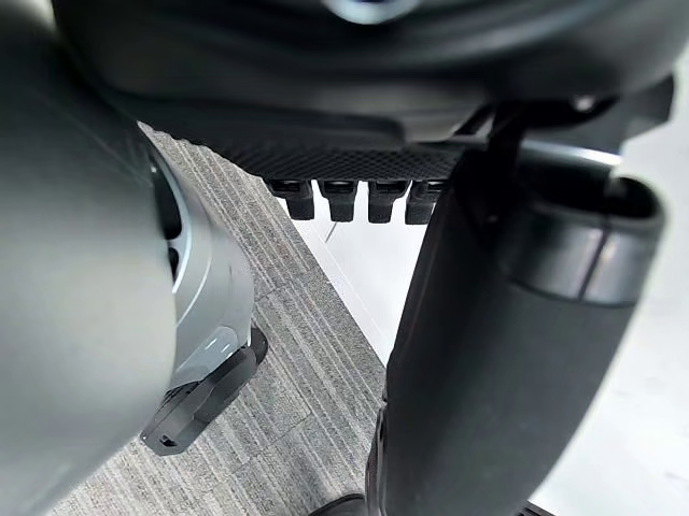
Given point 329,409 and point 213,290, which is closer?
point 213,290

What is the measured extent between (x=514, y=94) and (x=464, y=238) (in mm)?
20

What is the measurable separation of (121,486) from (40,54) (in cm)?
62.6

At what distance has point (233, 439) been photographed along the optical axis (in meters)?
0.511

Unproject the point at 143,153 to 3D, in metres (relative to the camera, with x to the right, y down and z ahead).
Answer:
(-0.045, -0.025, 0.066)

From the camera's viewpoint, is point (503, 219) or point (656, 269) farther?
point (656, 269)

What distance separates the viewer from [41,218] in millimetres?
45

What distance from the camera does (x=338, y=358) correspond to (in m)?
0.575

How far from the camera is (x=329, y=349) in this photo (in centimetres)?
57.5

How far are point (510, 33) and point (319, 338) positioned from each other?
564mm

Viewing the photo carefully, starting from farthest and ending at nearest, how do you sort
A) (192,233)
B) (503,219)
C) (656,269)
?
(656,269) → (192,233) → (503,219)

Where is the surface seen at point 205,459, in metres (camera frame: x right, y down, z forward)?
(-0.243, 0.288, 0.498)

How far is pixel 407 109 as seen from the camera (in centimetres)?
4.5

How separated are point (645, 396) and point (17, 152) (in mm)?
261

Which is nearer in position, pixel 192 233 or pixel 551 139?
pixel 551 139

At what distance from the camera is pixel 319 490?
0.527 m

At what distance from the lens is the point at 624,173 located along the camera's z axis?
134 mm

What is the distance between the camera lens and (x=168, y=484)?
0.481m

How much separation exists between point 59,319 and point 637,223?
7.9 centimetres

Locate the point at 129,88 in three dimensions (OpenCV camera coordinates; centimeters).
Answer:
(-3.4, -2.7, 4.6)

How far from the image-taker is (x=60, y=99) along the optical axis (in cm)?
4.8

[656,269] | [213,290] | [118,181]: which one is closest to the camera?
[118,181]
